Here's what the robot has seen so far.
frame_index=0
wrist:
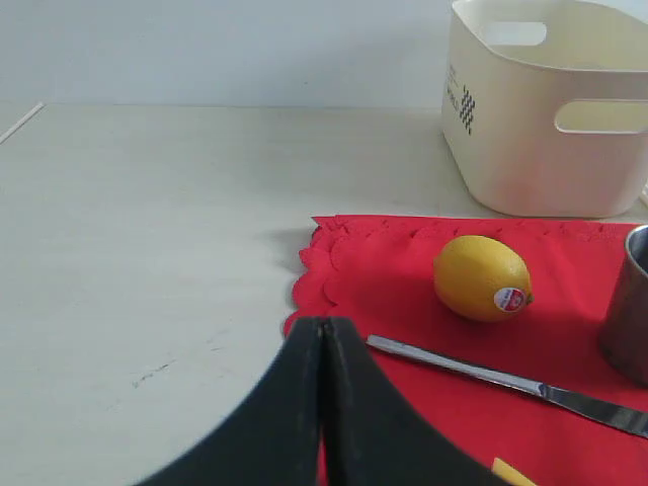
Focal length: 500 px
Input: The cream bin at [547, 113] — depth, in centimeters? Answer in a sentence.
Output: From the lens, the cream bin at [547, 113] is about 39cm away.
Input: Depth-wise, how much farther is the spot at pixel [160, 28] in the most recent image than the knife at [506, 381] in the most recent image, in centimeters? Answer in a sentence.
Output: The depth offset of the spot at pixel [160, 28] in the most recent image relative to the knife at [506, 381] in the most recent image is 33cm.
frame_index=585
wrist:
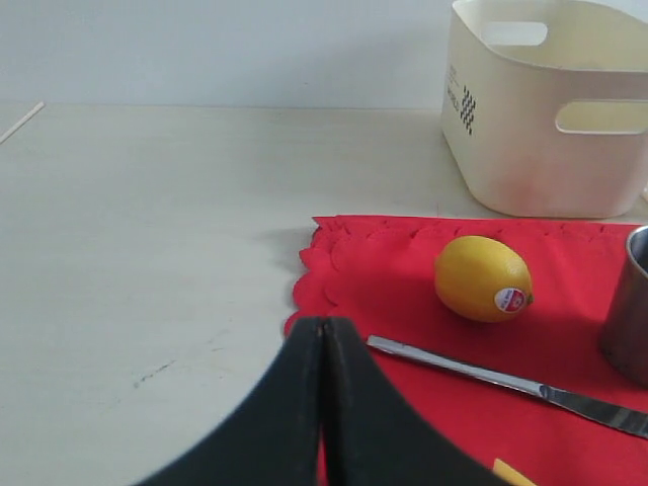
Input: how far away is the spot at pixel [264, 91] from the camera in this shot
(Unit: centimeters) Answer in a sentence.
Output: The camera sees the spot at pixel [264, 91] at a depth of 68cm.
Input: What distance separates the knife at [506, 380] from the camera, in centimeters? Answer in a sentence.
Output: The knife at [506, 380] lies at roughly 31cm from the camera.
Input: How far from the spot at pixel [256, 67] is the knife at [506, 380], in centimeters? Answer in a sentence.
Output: The straight-line distance between the knife at [506, 380] and the spot at pixel [256, 67] is 50cm.
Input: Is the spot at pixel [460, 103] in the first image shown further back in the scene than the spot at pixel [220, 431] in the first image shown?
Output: Yes.
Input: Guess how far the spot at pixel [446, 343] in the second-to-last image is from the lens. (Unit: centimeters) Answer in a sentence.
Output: The camera is separated from the spot at pixel [446, 343] in the second-to-last image by 34cm.
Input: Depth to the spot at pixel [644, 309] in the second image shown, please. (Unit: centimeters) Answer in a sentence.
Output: Measured from the camera, the spot at pixel [644, 309] in the second image shown is 28cm away.
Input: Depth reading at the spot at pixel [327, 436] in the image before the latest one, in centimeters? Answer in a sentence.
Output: The spot at pixel [327, 436] in the image before the latest one lies at roughly 10cm from the camera.
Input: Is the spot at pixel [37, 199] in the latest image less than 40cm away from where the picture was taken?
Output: No.
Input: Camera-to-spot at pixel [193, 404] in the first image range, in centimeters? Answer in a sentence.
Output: Along the camera's viewing axis, the spot at pixel [193, 404] in the first image is 31cm out.
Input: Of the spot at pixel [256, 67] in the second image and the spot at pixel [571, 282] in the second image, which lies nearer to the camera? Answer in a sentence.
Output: Comparing the spot at pixel [256, 67] in the second image and the spot at pixel [571, 282] in the second image, the smaller distance from the camera belongs to the spot at pixel [571, 282] in the second image.
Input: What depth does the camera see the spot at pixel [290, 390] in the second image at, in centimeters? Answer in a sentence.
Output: Measured from the camera, the spot at pixel [290, 390] in the second image is 8cm away.
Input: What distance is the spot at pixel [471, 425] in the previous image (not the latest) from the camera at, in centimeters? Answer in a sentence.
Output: In camera coordinates, the spot at pixel [471, 425] in the previous image (not the latest) has a depth of 29cm.
